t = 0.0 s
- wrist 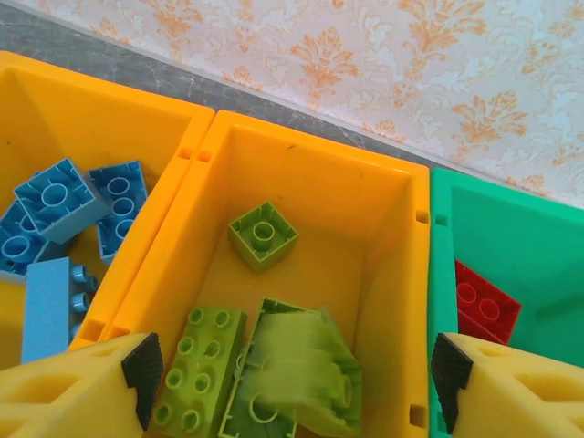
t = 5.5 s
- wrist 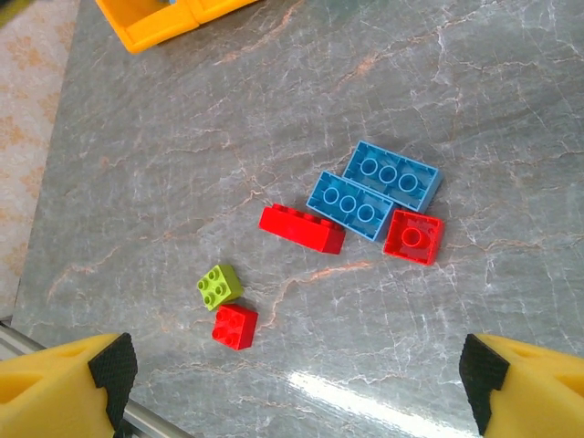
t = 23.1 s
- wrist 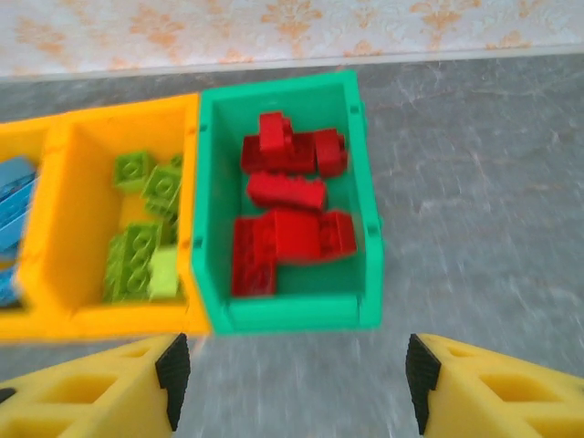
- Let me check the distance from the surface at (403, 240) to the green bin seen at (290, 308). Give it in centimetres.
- about 11.3 cm
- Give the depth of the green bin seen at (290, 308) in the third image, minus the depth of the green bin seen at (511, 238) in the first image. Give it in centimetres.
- 3.6 cm
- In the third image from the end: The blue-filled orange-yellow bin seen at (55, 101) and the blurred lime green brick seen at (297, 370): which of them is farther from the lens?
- the blue-filled orange-yellow bin
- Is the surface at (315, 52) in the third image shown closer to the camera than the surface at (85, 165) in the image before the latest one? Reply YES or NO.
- YES
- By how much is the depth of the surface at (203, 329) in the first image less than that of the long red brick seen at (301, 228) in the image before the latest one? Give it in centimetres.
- 8.9 cm
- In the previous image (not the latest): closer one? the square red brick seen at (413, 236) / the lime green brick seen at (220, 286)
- the square red brick
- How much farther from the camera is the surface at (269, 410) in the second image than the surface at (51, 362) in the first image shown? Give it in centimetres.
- 23.0 cm
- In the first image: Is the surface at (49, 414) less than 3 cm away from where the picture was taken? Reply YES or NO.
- NO
